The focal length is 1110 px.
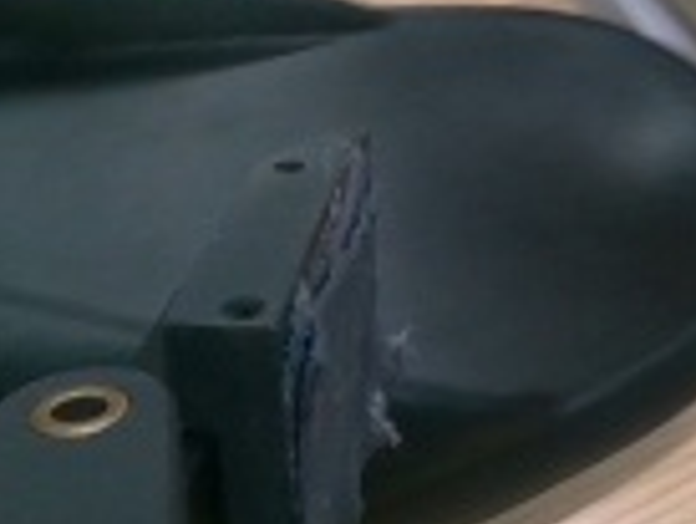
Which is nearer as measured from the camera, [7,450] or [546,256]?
[7,450]

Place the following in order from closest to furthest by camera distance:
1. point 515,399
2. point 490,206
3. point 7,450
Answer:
point 7,450 < point 515,399 < point 490,206

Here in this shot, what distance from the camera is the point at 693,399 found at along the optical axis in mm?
199

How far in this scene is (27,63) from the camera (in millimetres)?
218

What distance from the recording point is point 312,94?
0.218 meters

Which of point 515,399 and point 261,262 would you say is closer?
point 261,262

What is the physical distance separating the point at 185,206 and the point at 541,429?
0.075 m

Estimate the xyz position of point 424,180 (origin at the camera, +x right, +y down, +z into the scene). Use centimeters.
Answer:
(1.5, -1.6, 20.9)

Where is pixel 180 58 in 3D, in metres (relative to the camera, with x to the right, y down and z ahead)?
(-0.032, -0.040, 0.221)

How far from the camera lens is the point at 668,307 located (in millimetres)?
195

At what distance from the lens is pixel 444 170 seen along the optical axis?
0.689 ft

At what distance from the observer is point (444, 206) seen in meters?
0.206

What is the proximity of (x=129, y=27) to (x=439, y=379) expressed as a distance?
9.3cm

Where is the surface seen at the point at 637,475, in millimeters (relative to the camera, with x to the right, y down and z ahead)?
(52, 38, 195)

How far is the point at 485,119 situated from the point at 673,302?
52 mm

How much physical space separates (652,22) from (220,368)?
0.186 m

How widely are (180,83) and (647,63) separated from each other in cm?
9.4

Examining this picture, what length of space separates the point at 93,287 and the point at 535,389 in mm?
77

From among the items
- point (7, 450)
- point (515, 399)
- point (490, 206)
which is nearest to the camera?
point (7, 450)

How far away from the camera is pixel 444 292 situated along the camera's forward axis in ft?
0.643

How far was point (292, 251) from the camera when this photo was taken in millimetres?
83

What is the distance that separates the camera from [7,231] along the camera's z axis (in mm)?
200
